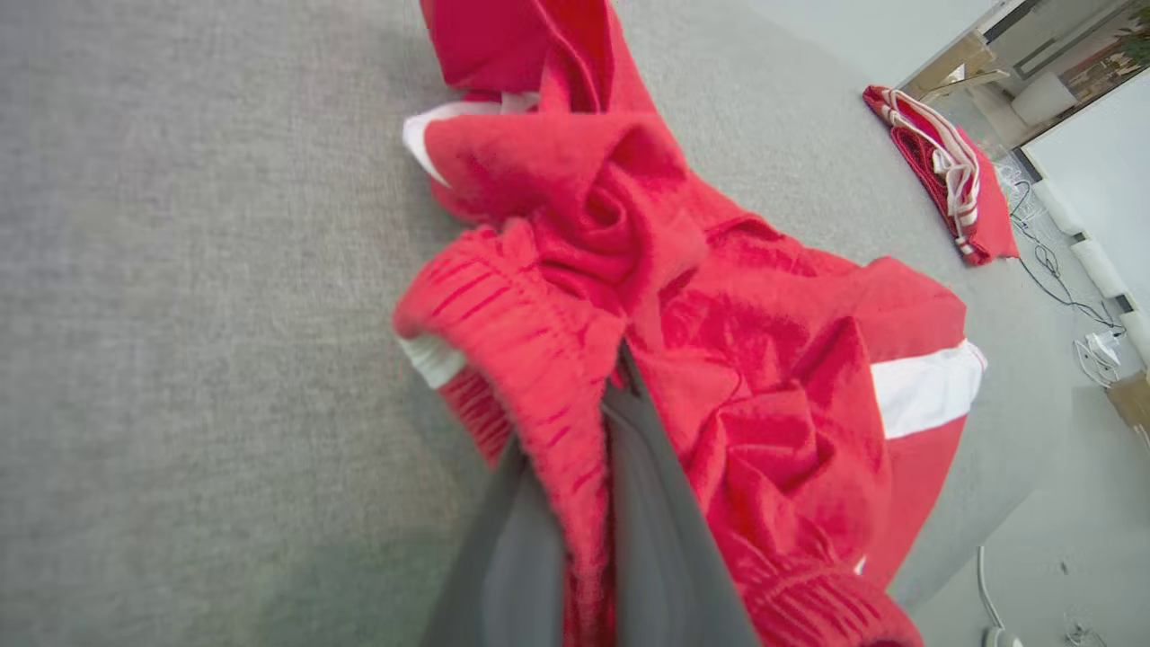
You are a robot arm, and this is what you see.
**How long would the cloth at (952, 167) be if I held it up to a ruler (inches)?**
I'd say 6.8 inches.

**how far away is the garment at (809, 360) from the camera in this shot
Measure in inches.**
6.5 inches or so.

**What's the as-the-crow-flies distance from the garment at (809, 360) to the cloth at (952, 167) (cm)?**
roughly 33.5 centimetres

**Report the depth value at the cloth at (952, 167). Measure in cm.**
I'd say 35.9 centimetres.

